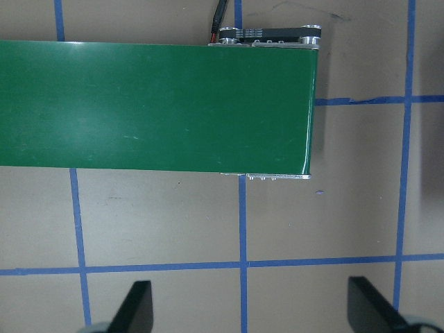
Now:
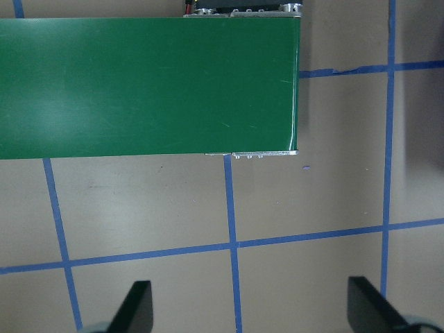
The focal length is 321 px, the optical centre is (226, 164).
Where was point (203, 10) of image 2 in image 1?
[227, 40]
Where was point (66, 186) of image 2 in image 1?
[88, 195]
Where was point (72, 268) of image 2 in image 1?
[87, 274]
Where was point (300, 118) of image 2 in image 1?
[315, 144]
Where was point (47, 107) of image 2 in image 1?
[78, 121]
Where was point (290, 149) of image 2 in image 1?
[303, 173]
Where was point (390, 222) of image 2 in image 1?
[403, 253]
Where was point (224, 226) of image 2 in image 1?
[235, 245]
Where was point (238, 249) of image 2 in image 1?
[249, 268]
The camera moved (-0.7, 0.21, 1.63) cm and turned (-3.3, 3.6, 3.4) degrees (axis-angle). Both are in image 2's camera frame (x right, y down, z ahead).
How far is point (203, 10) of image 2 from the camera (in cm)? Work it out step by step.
Match in image 1: (227, 40)
Lens distortion: small
Corrected for the turn = (227, 40) rotated by (3.3, -3.6, -3.4) degrees = (198, 19)
Parallax in y = 19 − 10 = 9 px, too small to triangulate
Depth by eye ≈ 37.0 cm
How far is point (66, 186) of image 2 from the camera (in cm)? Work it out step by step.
Match in image 1: (88, 195)
Lens distortion: small
Corrected for the turn = (88, 195) rotated by (3.3, -3.6, -3.4) degrees = (66, 186)
Parallax in x = 66 − 66 = 0 px, too small to triangulate
Depth by eye ≈ 44.1 cm
